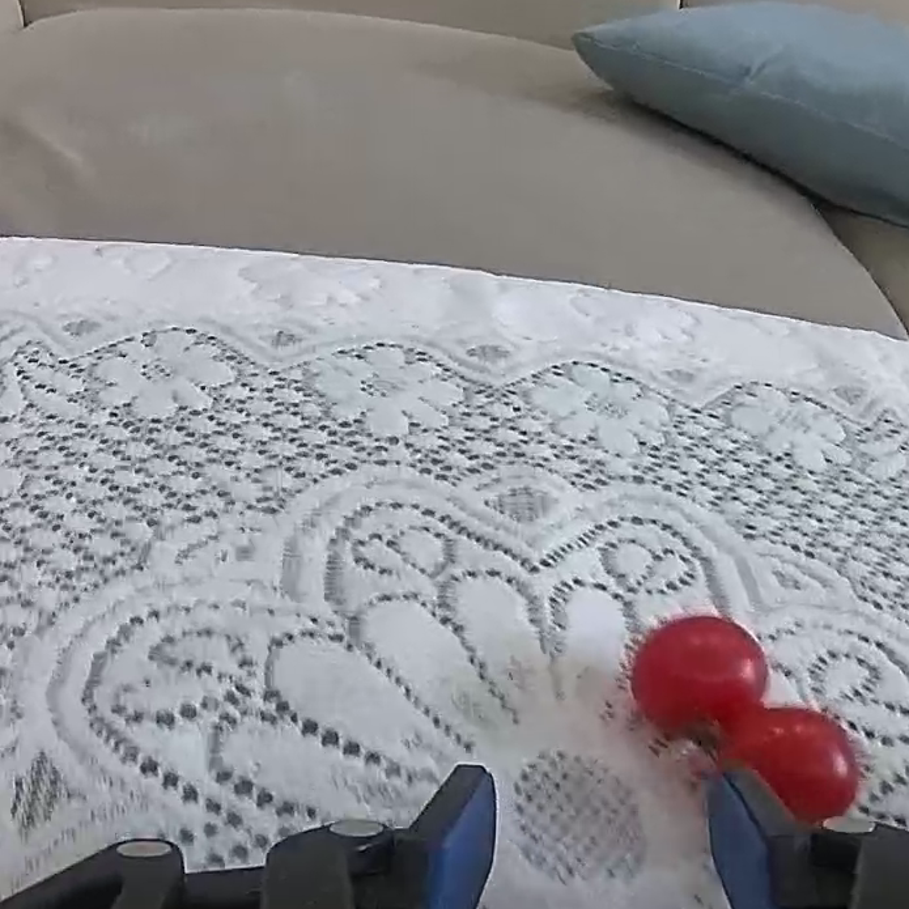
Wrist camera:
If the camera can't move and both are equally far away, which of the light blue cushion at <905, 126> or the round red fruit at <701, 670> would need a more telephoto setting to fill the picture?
the round red fruit
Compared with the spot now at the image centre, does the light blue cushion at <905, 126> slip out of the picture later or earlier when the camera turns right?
later
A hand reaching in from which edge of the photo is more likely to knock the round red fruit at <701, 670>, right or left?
right
